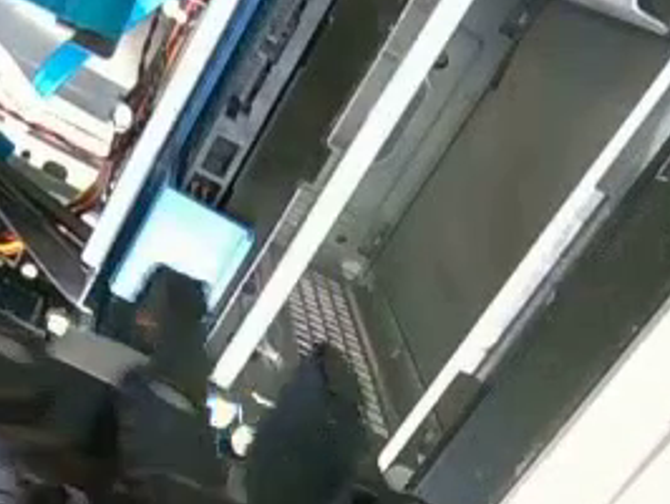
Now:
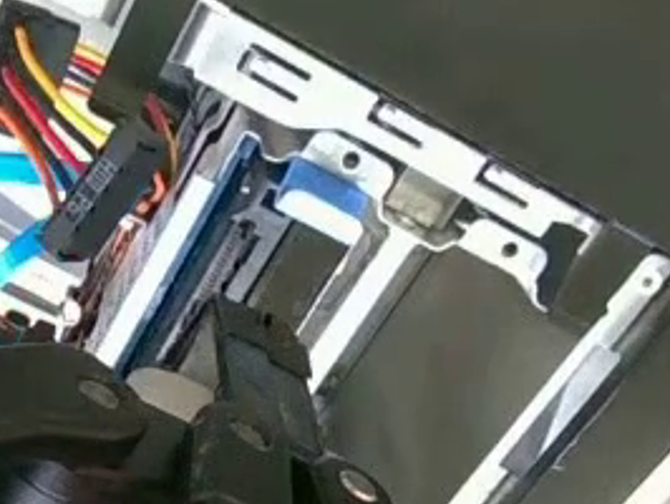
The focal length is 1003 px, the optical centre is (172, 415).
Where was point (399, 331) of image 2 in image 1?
[450, 172]
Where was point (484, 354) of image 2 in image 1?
[555, 145]
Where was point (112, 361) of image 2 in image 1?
[182, 96]
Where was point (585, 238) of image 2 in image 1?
out of view
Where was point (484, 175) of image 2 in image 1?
out of view
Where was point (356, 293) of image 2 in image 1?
[445, 3]
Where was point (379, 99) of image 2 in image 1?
out of view
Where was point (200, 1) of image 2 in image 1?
out of view
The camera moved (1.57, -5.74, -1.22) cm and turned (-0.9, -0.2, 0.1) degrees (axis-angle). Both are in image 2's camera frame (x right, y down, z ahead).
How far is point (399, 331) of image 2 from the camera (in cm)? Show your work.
Match in image 1: (450, 172)
Lens distortion: small
Without the rotation = (450, 172) rotated by (0.9, 0.2, -0.1) degrees = (454, 155)
Shift in y = 155 - 331 = -176 px
Pixels from centre = 155 - 415 = -260 px
Depth = (focal length * move down - pixels from centre * move ahead) / shift = (1003 * (-5.74) - (-260) * (-1.22)) / (-176) = (-5757.22 - 317.2) / (-176) = -6074.42 / (-176) = 34.5 cm
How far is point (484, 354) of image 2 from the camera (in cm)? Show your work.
Match in image 1: (555, 145)
Lens distortion: small
Without the rotation = (555, 145) rotated by (0.9, 0.2, -0.1) degrees = (560, 127)
Shift in y = 127 - 354 = -227 px
Pixels from centre = 127 - 415 = -288 px
Depth = (focal length * move down - pixels from centre * move ahead) / shift = (1003 * (-5.74) - (-288) * (-1.22)) / (-227) = (-5757.22 - 351.36) / (-227) = -6108.58 / (-227) = 26.9 cm
